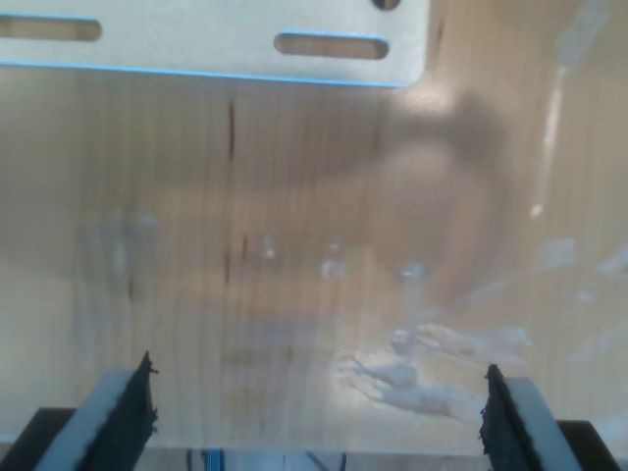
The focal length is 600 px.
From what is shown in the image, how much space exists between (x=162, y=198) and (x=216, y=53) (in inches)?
1.59

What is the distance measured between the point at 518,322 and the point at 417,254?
37mm

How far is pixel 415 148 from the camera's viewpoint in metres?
0.162

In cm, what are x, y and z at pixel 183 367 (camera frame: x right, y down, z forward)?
(-3.9, 3.8, 17.0)

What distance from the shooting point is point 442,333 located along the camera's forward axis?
6.84 inches

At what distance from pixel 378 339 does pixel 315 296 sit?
0.073 feet

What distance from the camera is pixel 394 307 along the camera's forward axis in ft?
0.561

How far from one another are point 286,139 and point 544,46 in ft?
0.236

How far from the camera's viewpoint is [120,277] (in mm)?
164

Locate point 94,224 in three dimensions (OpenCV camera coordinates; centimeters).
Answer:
(-6.1, -0.2, 16.1)

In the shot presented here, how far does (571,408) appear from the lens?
18.2 cm

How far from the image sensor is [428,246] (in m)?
0.168

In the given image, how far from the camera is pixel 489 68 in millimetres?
159

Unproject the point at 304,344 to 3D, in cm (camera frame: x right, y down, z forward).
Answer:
(-0.5, 3.2, 17.2)

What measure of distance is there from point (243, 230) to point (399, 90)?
56mm

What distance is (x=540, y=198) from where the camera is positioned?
0.167 meters

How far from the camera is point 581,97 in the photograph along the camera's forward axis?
162mm

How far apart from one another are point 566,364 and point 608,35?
9.3cm
